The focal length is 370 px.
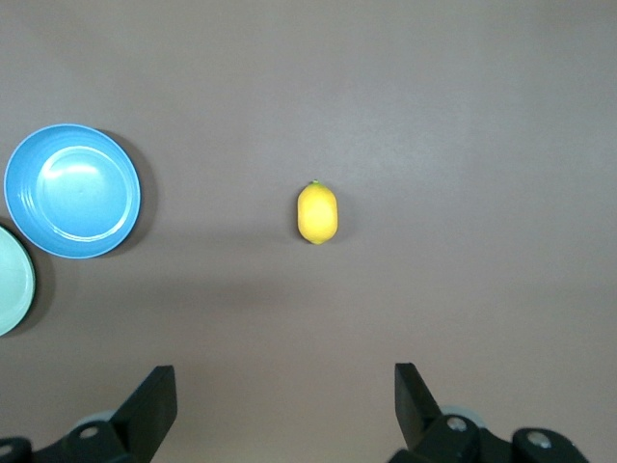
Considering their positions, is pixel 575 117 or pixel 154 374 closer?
pixel 154 374

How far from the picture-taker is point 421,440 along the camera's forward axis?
0.102 m

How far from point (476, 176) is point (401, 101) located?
0.162m

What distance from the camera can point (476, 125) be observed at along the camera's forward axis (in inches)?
22.11

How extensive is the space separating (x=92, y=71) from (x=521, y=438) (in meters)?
0.655

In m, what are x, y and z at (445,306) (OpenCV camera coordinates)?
(0.216, 0.117, 0.596)

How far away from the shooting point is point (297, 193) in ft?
1.875

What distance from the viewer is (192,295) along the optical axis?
1.933ft

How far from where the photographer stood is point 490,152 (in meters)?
0.567

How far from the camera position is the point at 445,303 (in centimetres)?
59.5

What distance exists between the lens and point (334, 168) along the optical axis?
0.568 meters

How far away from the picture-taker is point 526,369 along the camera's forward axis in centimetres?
61.2

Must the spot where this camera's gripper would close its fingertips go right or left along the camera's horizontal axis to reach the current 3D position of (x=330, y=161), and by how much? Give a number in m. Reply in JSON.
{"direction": "right", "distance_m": 0.040}

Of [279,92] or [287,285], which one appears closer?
[279,92]

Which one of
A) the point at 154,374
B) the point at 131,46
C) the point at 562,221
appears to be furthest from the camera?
the point at 562,221

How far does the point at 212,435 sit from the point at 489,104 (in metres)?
0.689

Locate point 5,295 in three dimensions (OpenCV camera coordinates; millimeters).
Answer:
(-477, 98, 578)

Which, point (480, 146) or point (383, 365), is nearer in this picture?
point (480, 146)

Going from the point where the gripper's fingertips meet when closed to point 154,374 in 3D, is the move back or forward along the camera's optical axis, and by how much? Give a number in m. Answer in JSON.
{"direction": "back", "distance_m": 0.024}

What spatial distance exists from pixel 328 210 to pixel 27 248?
18.57 inches

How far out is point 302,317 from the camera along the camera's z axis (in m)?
0.596

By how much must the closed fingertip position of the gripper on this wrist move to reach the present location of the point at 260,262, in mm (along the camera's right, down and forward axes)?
(-67, -13, 420)

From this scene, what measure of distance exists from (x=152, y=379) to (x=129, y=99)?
0.531 meters

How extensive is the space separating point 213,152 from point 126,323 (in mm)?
306

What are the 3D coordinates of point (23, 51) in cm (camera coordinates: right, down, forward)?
(-41.9, -26.5, 54.1)

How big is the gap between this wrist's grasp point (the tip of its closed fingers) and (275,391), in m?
0.492

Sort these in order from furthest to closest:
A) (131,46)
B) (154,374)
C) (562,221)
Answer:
1. (562,221)
2. (131,46)
3. (154,374)
